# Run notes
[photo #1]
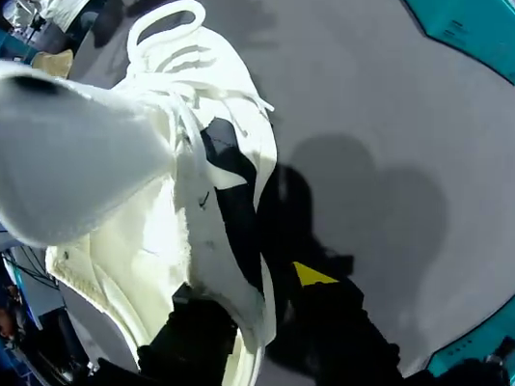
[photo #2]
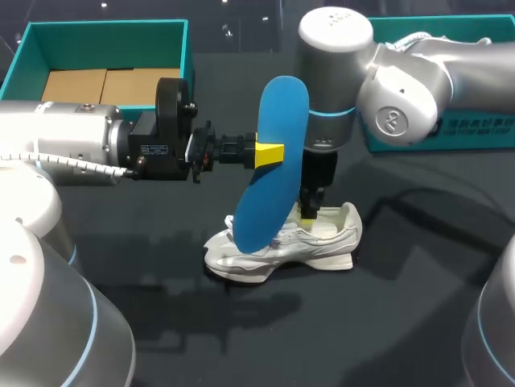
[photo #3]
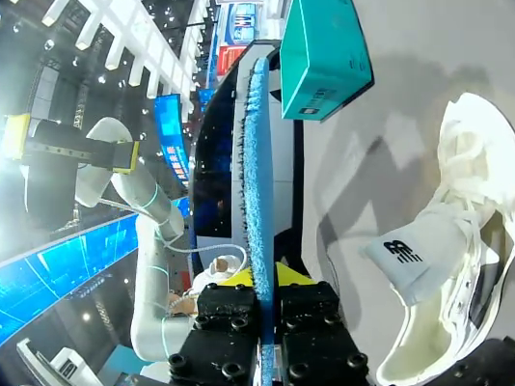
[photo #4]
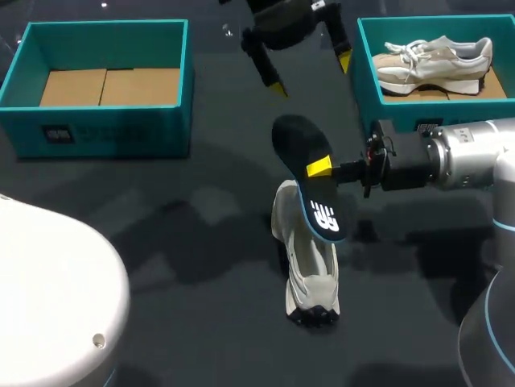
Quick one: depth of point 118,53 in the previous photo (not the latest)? approx. 142.4 in
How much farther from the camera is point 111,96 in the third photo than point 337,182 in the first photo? 150.0 in
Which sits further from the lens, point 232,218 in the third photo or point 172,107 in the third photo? point 172,107 in the third photo
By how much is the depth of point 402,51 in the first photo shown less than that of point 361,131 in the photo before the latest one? 10.1 in
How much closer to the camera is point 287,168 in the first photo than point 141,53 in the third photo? 169.2 in
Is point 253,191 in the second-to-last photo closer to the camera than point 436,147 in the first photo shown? yes
